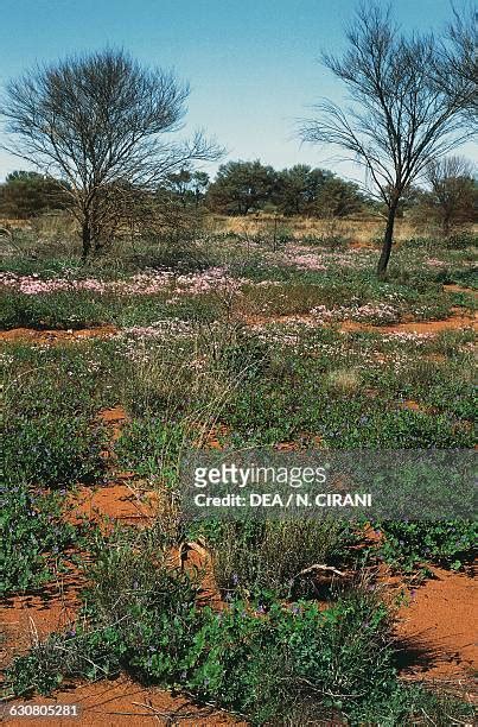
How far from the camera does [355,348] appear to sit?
10.8 metres

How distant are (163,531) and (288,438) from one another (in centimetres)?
241

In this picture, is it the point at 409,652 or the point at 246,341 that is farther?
the point at 246,341

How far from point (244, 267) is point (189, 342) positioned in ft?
33.7

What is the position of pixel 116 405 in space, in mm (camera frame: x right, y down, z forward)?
(-1284, 442, 7707)

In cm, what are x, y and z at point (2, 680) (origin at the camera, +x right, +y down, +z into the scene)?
(-105, 141, 327)

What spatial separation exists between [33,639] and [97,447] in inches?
114

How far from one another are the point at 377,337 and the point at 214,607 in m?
8.38

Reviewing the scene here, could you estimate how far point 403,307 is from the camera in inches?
605

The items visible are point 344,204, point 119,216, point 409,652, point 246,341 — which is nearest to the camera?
point 409,652

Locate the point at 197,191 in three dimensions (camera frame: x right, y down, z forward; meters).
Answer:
(-2.96, -12.21, 52.25)

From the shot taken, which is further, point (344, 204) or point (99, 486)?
point (344, 204)

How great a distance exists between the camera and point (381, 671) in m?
3.26

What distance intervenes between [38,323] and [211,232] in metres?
22.3

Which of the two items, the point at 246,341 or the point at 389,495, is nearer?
the point at 389,495

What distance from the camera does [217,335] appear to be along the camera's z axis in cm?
930

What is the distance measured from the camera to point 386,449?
6.04m

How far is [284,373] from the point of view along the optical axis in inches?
352

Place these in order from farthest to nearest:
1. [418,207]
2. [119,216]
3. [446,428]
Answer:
[418,207]
[119,216]
[446,428]

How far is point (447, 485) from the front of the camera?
5070 millimetres

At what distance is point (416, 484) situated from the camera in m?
5.12

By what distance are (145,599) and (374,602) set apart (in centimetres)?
115

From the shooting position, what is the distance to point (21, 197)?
39.7 metres
